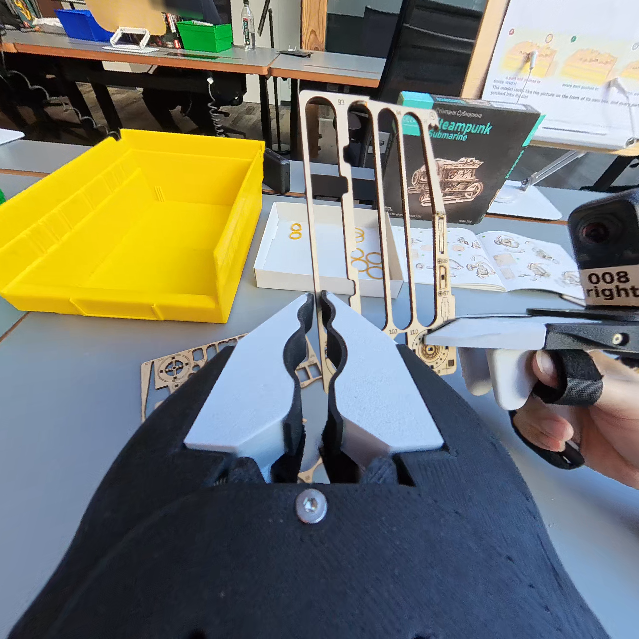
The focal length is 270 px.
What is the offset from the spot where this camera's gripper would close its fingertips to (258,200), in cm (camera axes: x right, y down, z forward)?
(-9.7, -17.6, 27.7)

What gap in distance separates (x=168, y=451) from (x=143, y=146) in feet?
1.673

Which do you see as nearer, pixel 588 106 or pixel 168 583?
pixel 168 583

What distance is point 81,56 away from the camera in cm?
129.6

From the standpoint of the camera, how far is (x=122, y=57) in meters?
1.293

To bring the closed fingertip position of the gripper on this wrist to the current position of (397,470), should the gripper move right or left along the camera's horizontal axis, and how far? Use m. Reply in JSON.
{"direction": "right", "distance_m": 0.018}

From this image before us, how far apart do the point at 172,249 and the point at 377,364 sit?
39.5 cm

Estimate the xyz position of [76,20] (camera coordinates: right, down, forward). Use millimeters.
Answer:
(-1260, -1545, 1387)

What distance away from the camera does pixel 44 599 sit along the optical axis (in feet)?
0.141

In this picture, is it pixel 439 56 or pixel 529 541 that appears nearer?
pixel 529 541

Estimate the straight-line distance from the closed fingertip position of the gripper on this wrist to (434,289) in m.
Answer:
0.076

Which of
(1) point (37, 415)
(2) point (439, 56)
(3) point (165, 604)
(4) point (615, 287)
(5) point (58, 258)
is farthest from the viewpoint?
(2) point (439, 56)

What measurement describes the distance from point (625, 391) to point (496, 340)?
7.8cm

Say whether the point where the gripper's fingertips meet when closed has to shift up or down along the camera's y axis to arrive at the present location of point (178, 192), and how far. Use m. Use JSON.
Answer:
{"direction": "up", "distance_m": 0.202}

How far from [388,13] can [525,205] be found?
217.3cm

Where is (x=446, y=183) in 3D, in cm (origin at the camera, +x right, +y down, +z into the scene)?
(20.7, -22.3, 43.9)

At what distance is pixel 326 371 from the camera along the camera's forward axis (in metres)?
0.157

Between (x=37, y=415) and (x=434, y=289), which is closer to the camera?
(x=434, y=289)

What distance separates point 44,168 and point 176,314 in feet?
1.888

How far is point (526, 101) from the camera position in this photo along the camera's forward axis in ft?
1.335

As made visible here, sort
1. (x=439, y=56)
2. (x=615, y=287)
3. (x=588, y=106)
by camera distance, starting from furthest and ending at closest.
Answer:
(x=439, y=56)
(x=588, y=106)
(x=615, y=287)

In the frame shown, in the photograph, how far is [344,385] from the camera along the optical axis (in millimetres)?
80

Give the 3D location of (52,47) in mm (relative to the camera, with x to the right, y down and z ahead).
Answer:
(-1281, -1305, 1286)

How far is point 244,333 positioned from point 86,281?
21.9 centimetres

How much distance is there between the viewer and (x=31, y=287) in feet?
0.838

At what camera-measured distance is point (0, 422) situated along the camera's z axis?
0.752ft

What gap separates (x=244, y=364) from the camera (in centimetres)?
8.8
